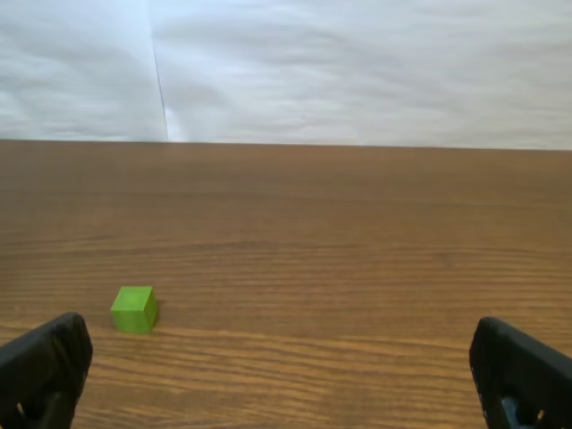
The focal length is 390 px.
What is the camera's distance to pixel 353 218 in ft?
1.506

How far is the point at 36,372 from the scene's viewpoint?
7.8cm

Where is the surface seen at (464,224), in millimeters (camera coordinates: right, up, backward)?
(202, -12, -446)

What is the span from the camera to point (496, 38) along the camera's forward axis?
0.538 metres

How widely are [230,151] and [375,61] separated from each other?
0.831ft

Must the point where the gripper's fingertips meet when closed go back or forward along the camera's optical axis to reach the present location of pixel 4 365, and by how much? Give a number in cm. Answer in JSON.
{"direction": "back", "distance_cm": 2.7}

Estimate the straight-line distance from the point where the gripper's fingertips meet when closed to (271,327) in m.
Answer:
0.230

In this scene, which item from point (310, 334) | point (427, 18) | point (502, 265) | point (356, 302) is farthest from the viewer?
point (427, 18)

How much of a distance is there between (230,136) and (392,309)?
410mm

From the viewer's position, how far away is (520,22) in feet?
1.724

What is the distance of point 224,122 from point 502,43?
414 mm

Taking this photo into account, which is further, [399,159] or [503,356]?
[399,159]

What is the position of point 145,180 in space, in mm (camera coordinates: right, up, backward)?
(-193, 47, -535)

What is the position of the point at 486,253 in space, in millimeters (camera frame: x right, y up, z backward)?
(206, -40, -402)

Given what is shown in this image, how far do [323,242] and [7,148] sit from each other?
558 mm

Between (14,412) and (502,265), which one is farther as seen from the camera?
(502,265)

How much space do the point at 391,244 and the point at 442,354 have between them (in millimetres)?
139

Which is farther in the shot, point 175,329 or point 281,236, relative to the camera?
point 281,236

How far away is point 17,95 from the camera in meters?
0.620

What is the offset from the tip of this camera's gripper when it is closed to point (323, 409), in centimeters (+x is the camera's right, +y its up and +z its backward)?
(2.7, -9.9, -16.0)

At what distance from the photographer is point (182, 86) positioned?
59.7 centimetres

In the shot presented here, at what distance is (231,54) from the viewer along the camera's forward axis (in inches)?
22.32

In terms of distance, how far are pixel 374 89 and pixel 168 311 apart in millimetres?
436

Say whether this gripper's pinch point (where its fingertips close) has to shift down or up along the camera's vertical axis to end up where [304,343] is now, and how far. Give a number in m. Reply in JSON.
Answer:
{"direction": "down", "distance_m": 0.070}

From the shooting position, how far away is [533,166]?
574mm

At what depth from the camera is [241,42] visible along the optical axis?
557 millimetres

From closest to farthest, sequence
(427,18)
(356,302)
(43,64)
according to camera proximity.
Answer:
(356,302), (427,18), (43,64)
